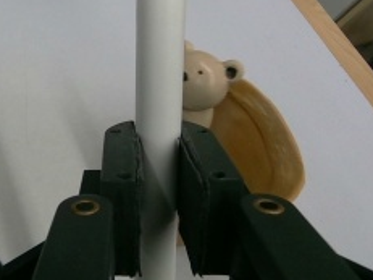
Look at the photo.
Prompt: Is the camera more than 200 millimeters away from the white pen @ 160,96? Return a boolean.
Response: False

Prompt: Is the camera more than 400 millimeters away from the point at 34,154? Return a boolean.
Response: False

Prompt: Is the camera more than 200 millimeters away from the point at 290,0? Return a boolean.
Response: True

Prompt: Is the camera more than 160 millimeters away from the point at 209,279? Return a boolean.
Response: True

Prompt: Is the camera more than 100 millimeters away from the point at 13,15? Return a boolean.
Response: True

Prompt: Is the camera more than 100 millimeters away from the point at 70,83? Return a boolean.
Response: True

